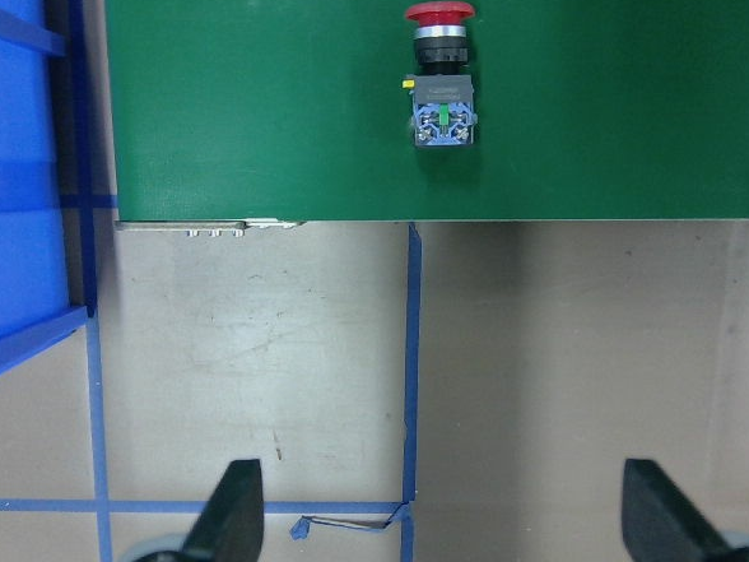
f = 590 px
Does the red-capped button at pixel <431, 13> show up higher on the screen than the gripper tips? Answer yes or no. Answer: yes
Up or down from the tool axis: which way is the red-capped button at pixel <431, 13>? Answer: up
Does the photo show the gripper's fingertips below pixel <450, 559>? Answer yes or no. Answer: no
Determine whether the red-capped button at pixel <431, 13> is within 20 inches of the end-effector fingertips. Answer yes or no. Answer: yes
